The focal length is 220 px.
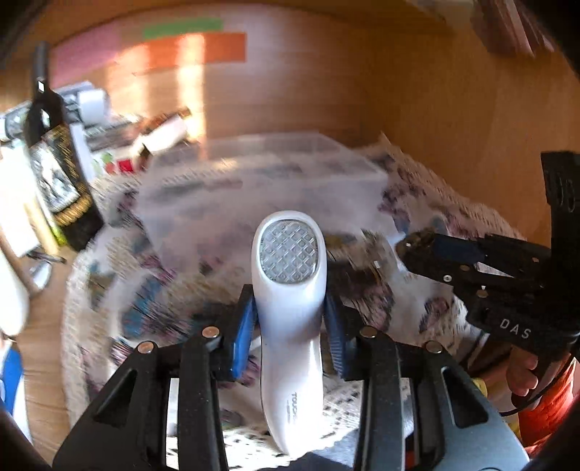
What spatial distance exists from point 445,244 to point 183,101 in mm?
430

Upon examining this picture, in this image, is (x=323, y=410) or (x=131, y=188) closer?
(x=323, y=410)

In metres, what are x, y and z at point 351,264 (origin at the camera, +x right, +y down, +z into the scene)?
(0.061, 0.030, 0.216)

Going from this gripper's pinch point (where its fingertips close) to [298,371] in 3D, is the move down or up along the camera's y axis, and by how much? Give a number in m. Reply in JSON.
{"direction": "down", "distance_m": 0.031}

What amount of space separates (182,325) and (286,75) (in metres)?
0.447

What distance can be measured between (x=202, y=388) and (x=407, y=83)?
53.7cm

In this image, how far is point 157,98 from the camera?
0.930 ft

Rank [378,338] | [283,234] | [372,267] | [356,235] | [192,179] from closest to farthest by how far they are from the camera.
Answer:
[378,338]
[283,234]
[372,267]
[356,235]
[192,179]

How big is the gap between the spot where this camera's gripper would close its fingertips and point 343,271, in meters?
0.093

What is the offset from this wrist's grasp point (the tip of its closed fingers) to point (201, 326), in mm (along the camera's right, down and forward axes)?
(-70, 38, 24)

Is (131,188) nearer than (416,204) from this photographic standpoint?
Yes

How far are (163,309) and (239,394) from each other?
0.309ft

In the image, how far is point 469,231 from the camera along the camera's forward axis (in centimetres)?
27.2

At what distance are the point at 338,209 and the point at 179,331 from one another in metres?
0.196

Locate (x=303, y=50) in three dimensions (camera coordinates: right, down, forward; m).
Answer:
(0.028, -0.368, 0.332)

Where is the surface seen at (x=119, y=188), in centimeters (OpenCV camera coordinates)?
(-24.9, -6.7, 24.8)

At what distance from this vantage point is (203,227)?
177mm

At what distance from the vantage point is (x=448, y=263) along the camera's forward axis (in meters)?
0.114

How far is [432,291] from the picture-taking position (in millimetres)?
193

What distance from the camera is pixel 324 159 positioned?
42.7cm

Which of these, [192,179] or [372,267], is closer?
[372,267]

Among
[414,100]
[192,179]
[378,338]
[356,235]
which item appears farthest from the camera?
[414,100]

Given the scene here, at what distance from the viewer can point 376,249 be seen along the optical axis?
23.7cm

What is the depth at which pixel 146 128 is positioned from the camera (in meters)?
0.258

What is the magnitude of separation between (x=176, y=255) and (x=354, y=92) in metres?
0.504

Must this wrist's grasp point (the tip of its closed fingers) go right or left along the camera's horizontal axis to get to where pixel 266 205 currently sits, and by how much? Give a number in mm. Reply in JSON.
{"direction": "left", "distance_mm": 20}

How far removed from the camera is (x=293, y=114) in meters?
0.422
